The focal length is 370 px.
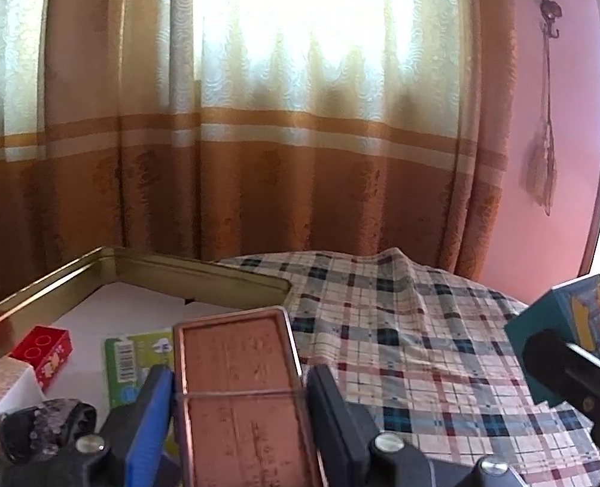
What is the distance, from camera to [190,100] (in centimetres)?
63.9

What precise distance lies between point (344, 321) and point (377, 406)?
0.384 ft

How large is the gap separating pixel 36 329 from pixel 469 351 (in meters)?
0.378

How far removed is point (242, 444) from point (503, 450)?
0.213m

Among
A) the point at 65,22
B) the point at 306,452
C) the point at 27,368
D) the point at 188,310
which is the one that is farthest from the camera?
the point at 65,22

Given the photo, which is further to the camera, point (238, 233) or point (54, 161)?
point (238, 233)

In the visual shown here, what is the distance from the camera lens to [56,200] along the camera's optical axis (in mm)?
582

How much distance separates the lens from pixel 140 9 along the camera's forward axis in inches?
23.09

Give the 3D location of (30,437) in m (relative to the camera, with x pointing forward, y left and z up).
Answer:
(0.124, 0.129, -0.094)

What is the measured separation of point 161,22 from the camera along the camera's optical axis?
604 millimetres

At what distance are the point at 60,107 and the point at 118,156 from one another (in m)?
0.167

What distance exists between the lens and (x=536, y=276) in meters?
0.887

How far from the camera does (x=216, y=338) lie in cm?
12.1

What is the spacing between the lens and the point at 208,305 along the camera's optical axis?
1.055ft

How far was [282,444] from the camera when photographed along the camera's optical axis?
9.4cm

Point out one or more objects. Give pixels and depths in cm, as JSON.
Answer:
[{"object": "gold tray", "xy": [154, 270], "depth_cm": 32.8}, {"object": "plaid tabletop", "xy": [399, 351], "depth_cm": 31.1}, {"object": "copper tin", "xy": [247, 417], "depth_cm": 10.0}]

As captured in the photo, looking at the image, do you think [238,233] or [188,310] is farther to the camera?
[238,233]

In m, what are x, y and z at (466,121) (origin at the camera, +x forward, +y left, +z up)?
(0.632, -0.328, 0.240)
